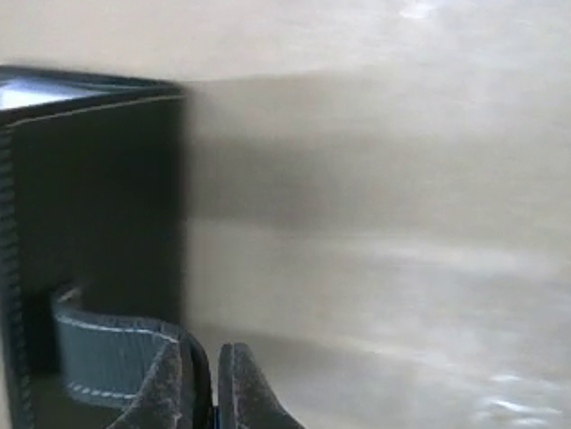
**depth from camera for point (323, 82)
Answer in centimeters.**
19 cm

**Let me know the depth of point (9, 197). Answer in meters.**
0.15 m

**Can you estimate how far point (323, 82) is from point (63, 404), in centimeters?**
10 cm

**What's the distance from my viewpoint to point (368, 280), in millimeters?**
195 mm

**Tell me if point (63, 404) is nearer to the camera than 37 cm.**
yes

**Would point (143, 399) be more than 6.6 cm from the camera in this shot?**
yes

